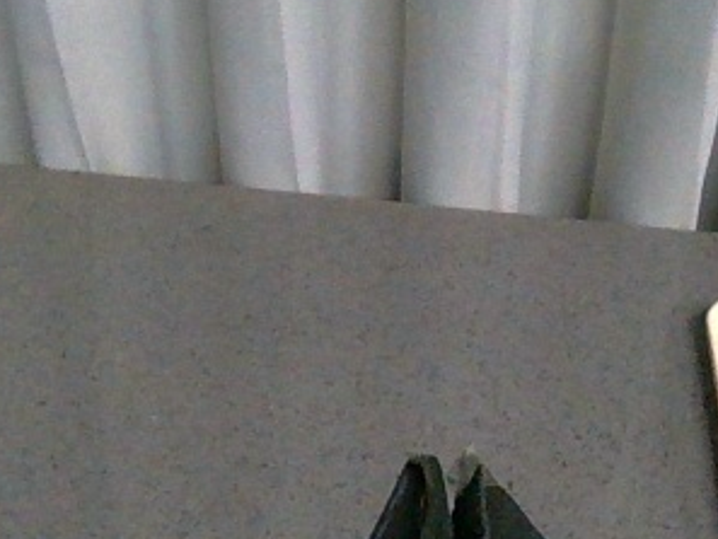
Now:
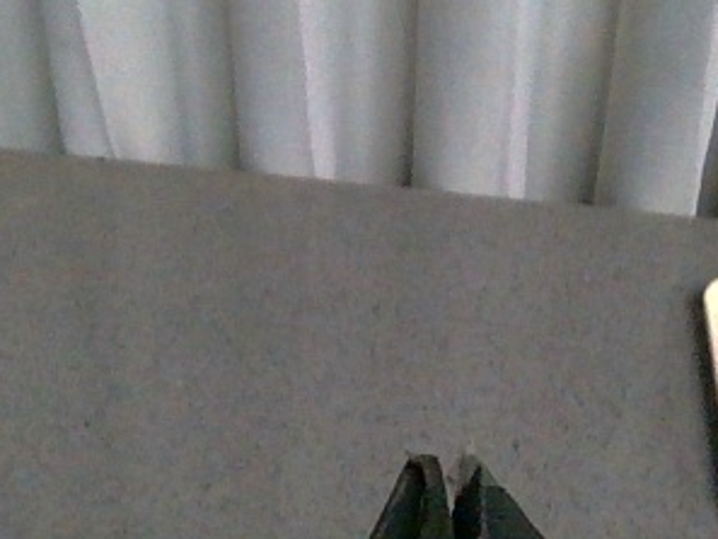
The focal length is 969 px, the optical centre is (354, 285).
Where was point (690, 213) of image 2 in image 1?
[690, 228]
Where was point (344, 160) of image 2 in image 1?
[330, 173]
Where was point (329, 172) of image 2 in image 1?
[315, 186]
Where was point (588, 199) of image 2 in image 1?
[584, 213]
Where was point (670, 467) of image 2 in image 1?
[674, 508]
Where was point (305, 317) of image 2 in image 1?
[289, 344]
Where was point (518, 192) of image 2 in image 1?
[511, 205]
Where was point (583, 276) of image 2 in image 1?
[580, 296]
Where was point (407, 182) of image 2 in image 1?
[395, 196]
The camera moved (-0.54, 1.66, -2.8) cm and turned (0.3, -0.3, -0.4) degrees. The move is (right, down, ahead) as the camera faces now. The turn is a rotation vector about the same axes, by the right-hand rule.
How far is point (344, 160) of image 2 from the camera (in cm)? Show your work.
Match in image 1: (330, 173)
Lens distortion: small
Corrected for the turn = (330, 173) rotated by (-0.3, 0.3, 0.4) degrees = (336, 178)
Parallax in y = 178 - 160 = 18 px
Pixels from centre = 178 - 285 = -107 px
Depth = (focal length * move down - pixels from centre * move ahead) / parallax = (969 * 1.66 - (-107) * (-2.8)) / 18 = (1608.54 - 299.6) / 18 = 1308.94 / 18 = 72.7 cm
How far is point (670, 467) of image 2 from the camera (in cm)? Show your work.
Match in image 1: (674, 508)
Lens distortion: small
Corrected for the turn = (674, 508) rotated by (-0.3, 0.3, 0.4) degrees = (678, 516)
Parallax in y = 516 - 467 = 49 px
Pixels from centre = 516 - 285 = 231 px
Depth = (focal length * move down - pixels from centre * move ahead) / parallax = (969 * 1.66 - 231 * (-2.8)) / 49 = (1608.54 - (-646.8)) / 49 = 2255.34 / 49 = 46.0 cm
